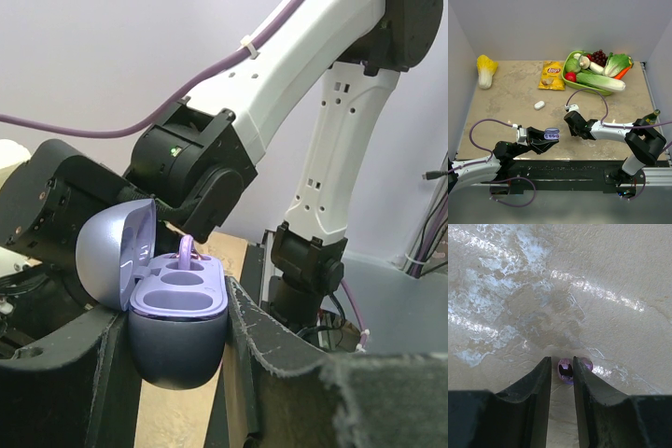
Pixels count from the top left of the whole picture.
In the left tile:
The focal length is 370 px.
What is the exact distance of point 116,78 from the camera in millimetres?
717

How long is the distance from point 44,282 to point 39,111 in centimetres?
64.9

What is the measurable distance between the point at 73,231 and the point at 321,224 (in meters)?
0.297

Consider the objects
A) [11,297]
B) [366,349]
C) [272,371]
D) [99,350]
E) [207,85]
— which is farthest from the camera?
[366,349]

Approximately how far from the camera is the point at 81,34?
69.6cm

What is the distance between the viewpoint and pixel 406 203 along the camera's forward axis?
72.7 cm

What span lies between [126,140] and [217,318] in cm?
71.8

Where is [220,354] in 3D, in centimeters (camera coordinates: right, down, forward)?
(-0.1, 3.8, 10.6)

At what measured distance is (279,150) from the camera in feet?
2.391

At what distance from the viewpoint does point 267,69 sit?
261 millimetres

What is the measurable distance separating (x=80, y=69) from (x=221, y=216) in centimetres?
63.0

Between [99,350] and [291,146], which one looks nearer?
[99,350]

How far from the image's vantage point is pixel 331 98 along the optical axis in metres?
0.379

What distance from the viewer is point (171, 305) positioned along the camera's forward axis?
107 mm

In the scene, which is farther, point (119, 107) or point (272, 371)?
point (119, 107)

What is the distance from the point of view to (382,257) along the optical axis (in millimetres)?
776

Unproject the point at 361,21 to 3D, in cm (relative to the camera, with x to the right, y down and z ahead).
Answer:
(11.2, -16.6, 30.3)
